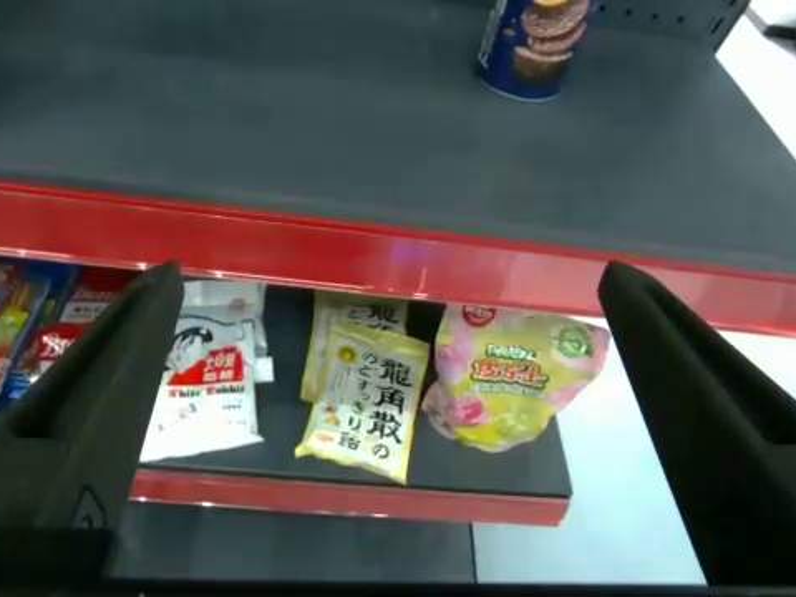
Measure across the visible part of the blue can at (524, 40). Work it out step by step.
True size ~ 6.2 cm
Opposite edges: (485, 29), (573, 55)
Size in the image = sqrt((573 - 485)**2 + (55 - 29)**2) = 92 px
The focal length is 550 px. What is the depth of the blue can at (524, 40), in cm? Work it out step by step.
Distance = focal length * true size / size in the image = 550 * 6.2 / 92 = 37.1 cm
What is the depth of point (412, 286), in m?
0.307
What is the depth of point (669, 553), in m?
1.210
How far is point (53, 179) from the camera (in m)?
0.282
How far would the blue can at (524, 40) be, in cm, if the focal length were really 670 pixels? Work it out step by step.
Distance = focal length * true size / size in the image = 670 * 6.2 / 92 = 45.2 cm
